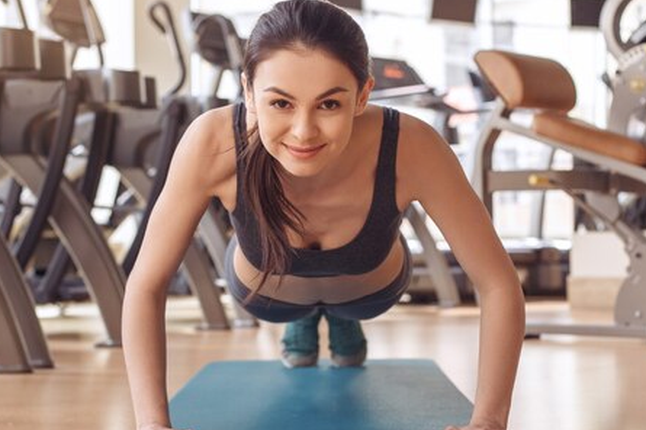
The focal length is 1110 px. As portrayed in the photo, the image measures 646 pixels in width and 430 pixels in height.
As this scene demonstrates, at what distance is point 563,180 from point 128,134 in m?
1.77

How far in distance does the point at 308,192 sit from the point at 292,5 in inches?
13.4

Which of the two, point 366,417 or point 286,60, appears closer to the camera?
point 286,60

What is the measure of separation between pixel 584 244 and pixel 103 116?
2.74 metres

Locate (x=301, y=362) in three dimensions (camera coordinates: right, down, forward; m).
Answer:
(-0.06, 0.38, 2.87)

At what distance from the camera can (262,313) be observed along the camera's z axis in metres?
2.44

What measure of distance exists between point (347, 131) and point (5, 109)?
2505mm

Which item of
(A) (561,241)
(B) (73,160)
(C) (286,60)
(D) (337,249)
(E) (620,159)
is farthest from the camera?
(A) (561,241)

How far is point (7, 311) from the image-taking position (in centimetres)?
284

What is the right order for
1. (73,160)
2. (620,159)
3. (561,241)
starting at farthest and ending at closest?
(561,241) → (73,160) → (620,159)

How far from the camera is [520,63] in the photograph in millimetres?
3630

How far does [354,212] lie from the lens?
1850mm

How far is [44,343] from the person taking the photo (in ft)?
10.1

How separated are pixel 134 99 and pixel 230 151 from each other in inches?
81.4

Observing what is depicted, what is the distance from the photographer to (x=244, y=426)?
78.0 inches

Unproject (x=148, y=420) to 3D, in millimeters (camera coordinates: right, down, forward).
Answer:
(-268, 316, 1698)

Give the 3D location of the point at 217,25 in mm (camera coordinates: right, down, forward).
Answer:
(-487, -871, 5092)

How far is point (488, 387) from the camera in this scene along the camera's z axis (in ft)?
5.62

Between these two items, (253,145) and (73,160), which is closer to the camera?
(253,145)

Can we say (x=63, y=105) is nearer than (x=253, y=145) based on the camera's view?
No

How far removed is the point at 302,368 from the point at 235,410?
0.70 meters

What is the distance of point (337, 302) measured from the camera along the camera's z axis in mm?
2312

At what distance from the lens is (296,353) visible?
9.41ft
